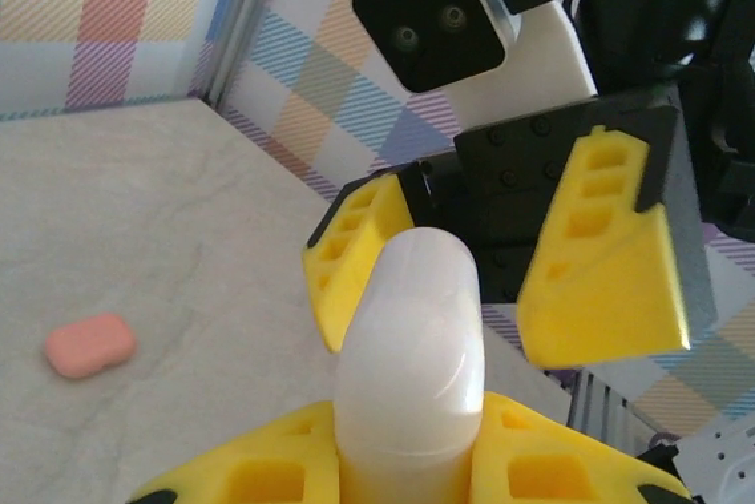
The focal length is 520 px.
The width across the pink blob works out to four centimetres.
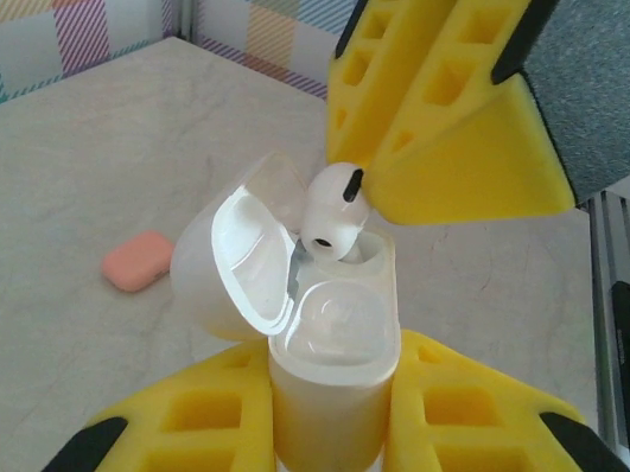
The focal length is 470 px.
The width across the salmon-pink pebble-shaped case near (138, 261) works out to six centimetres.
